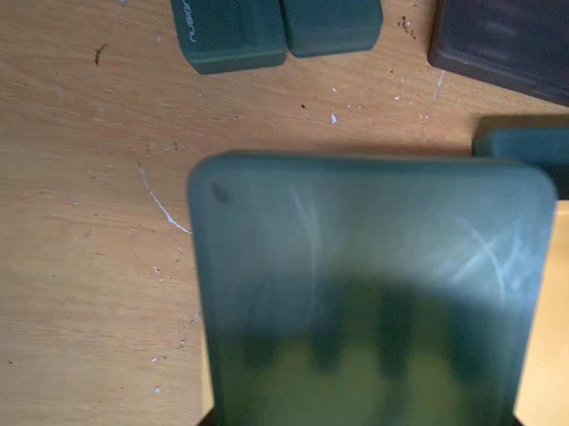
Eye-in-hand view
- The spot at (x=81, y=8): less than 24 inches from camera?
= yes
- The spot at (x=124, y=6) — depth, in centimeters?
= 24.6
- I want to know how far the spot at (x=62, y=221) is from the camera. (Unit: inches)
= 9.6
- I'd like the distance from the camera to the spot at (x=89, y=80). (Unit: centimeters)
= 24.5
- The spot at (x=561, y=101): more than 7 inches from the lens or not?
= yes
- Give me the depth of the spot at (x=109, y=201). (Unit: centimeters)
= 24.3
